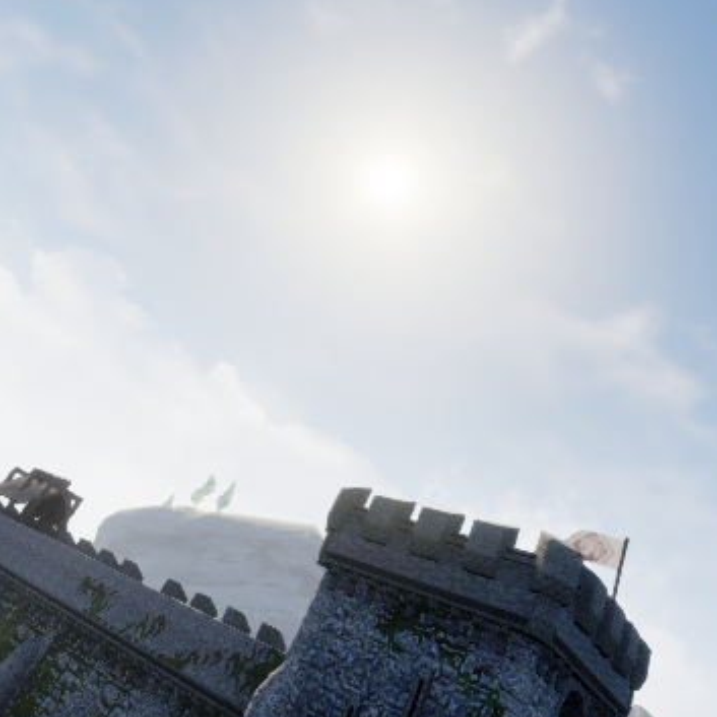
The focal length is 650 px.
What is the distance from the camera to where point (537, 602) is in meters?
23.7

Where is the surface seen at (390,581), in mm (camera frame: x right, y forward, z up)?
(1566, 27624, -8589)

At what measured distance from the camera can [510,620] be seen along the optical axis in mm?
24193

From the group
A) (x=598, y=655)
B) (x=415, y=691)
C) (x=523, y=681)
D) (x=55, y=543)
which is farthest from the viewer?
(x=55, y=543)

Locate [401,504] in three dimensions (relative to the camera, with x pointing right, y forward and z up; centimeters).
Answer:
(208, 2904, -598)

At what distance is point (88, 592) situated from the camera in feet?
137

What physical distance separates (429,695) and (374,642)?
10.0 feet

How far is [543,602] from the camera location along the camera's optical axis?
23.8 metres

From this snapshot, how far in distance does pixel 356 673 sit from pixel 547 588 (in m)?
8.10

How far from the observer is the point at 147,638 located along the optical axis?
122 ft

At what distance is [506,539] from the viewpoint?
25.7m

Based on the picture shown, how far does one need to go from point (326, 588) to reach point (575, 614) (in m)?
10.3

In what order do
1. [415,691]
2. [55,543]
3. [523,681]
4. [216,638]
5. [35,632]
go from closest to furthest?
[523,681] → [415,691] → [216,638] → [35,632] → [55,543]

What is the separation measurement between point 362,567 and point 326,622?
8.17ft

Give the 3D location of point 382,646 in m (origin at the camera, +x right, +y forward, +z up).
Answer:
(1.21, 26.74, -10.60)

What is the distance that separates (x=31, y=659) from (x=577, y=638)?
1224 inches

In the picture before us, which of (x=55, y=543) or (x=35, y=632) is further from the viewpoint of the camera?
(x=55, y=543)

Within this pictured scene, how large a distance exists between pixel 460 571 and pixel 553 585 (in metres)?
3.75

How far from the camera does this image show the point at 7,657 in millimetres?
41782

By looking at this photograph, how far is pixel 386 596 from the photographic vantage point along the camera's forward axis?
1097 inches

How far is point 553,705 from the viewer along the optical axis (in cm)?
2524

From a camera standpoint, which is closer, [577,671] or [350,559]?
[577,671]

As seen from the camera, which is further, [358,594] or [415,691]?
[358,594]
